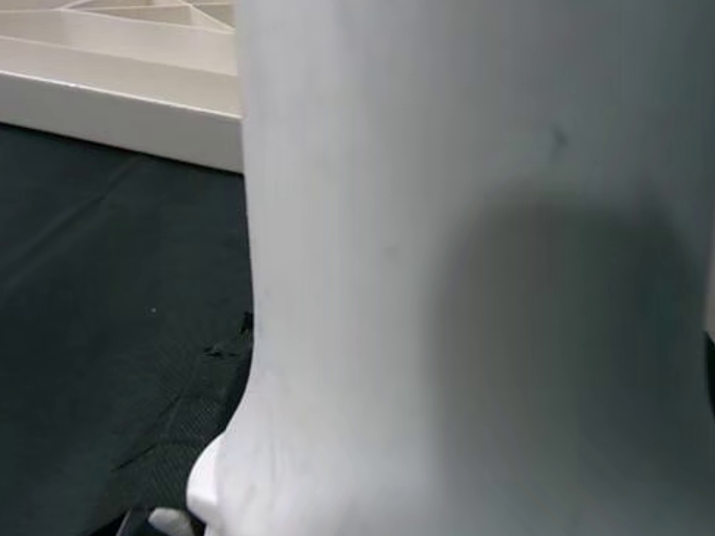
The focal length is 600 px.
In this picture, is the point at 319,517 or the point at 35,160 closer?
the point at 319,517

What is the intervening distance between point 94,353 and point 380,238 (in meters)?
0.21

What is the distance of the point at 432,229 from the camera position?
0.180 ft

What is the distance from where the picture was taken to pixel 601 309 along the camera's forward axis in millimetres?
57

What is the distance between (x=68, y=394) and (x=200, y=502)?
179 millimetres

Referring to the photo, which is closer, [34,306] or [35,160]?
[34,306]

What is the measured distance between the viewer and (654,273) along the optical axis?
0.194 ft

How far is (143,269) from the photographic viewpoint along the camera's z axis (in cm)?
27.6

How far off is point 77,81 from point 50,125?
0.04m

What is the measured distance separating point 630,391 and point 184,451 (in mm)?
49

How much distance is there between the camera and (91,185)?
0.34 m

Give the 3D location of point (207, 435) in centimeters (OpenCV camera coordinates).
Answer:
(-1.7, 1.9, 7.0)

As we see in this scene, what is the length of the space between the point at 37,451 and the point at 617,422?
0.649 feet

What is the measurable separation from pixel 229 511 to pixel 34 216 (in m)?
0.30

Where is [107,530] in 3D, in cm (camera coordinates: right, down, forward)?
(-2.6, 2.7, 6.3)

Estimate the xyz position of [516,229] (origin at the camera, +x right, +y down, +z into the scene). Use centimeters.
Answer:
(1.5, -0.4, 5.4)

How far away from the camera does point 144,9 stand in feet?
1.63

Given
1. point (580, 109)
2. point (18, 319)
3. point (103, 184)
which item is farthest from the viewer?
point (103, 184)

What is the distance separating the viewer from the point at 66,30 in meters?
0.49

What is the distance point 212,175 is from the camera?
1.124ft

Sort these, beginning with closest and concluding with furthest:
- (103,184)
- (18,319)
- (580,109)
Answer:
(580,109), (18,319), (103,184)

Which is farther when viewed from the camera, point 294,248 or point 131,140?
point 131,140

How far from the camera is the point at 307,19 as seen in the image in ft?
0.19
